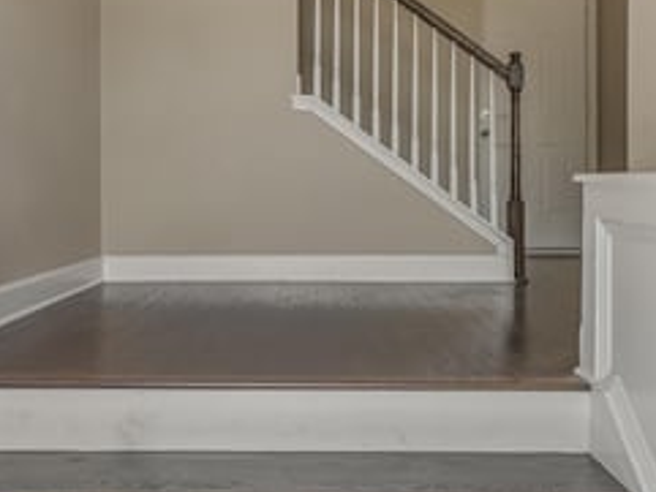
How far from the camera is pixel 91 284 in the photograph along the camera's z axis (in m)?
4.07

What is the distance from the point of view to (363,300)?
3.64m

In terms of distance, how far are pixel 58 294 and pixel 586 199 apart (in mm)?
2293

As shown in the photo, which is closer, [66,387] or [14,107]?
[66,387]

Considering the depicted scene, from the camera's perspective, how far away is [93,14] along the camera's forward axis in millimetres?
4118

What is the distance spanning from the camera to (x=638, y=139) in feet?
6.52

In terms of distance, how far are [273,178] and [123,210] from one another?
780 mm

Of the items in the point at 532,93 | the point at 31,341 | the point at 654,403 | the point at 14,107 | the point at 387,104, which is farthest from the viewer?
the point at 532,93

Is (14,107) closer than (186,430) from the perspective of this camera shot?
No

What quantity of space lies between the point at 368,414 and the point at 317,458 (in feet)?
0.54

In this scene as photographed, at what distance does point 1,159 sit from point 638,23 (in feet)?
6.86

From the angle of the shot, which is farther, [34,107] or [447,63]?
[447,63]

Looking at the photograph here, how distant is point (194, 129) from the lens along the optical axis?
4.33 metres

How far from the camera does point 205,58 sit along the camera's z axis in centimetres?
430

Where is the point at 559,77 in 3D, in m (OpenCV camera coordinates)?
(1.68, -1.24, 6.14)

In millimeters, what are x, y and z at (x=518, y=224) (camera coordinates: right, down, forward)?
(914, -114, 4114)

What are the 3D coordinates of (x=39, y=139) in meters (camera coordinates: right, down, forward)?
(-1.14, -0.42, 3.33)

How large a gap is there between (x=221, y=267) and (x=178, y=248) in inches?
9.6

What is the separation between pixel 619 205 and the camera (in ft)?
6.15

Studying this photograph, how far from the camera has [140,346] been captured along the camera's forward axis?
2.50 metres

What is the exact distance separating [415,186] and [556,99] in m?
2.32

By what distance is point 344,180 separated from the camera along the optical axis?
4344 mm

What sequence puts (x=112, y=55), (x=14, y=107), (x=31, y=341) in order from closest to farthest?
(x=31, y=341) < (x=14, y=107) < (x=112, y=55)
